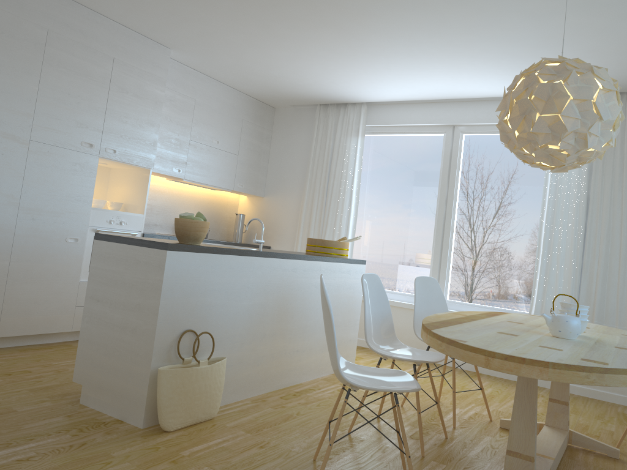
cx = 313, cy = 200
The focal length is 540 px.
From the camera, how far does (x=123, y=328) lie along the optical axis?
2.92m

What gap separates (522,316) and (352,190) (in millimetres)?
2810

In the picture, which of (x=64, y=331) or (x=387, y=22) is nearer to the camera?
(x=387, y=22)

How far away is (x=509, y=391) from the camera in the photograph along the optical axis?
4.59 meters

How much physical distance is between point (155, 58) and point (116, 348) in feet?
9.70

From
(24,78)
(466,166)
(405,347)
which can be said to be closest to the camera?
(405,347)

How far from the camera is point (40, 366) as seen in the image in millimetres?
3643

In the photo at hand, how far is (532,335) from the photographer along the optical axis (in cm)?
258

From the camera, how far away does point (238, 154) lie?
6.36m

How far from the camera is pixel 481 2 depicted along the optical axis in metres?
3.49

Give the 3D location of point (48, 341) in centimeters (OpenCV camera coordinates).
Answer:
(-212, 112, 433)

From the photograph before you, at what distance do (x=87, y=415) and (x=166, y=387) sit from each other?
0.51 meters

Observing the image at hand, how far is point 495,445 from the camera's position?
3.15m

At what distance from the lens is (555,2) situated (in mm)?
3365

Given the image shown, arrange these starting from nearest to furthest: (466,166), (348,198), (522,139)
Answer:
(522,139) < (466,166) < (348,198)

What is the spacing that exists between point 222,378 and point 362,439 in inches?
33.5

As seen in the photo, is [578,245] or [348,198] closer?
[578,245]

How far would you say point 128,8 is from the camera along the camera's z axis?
14.0ft

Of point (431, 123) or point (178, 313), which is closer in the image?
point (178, 313)

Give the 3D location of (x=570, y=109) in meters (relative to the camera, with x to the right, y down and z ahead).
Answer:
(1.29, -0.45, 2.70)

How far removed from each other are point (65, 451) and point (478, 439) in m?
2.27

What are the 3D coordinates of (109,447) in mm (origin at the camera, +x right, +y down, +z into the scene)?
(-937, 1131, 2488)

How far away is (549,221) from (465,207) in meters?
0.85
